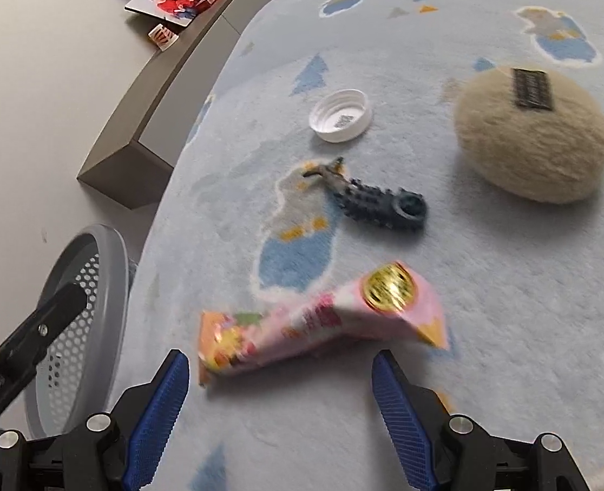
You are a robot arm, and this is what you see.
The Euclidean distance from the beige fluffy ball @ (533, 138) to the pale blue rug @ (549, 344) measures 7.7 centimeters.
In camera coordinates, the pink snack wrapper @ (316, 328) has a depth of 12.2 centimeters.
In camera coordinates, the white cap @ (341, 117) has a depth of 20.4 centimeters.
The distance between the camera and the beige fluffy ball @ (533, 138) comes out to 9.9 centimeters.
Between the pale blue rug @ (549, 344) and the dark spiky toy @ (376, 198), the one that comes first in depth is the pale blue rug.
